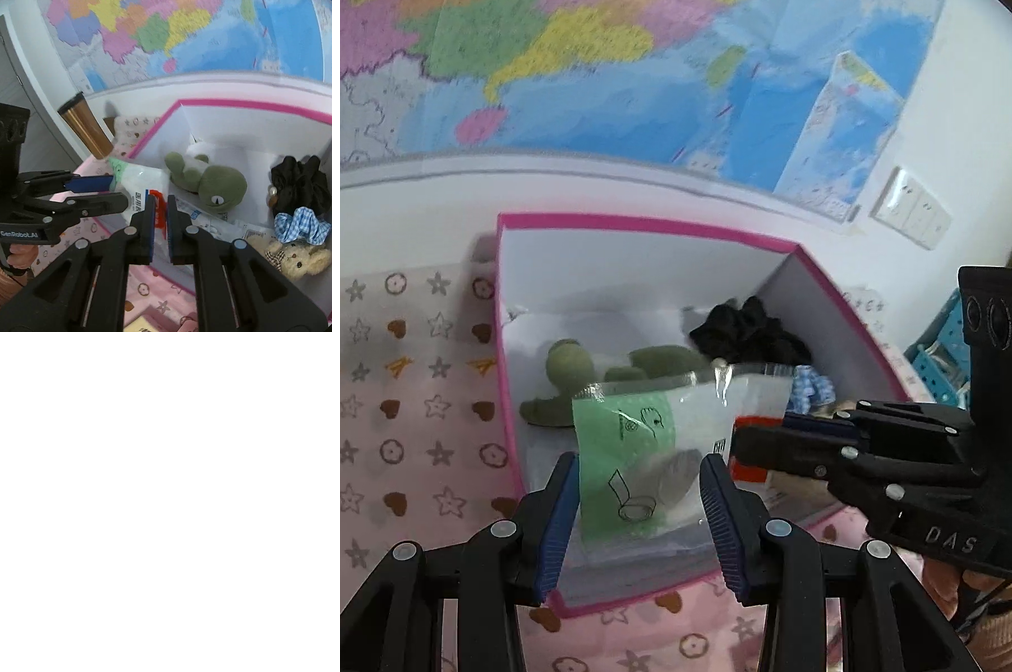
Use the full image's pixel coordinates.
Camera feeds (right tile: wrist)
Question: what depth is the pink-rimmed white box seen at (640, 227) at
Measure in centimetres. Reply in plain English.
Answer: The z-distance from the camera to the pink-rimmed white box seen at (640, 227) is 26.8 centimetres.

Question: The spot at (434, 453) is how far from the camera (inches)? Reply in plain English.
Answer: The distance between the lens and the spot at (434, 453) is 7.3 inches.

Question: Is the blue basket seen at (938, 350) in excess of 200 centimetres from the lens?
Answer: No

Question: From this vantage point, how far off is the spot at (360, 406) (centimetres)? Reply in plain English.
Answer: Looking through the camera, the spot at (360, 406) is about 17.9 centimetres away.

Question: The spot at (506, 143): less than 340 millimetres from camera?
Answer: Yes

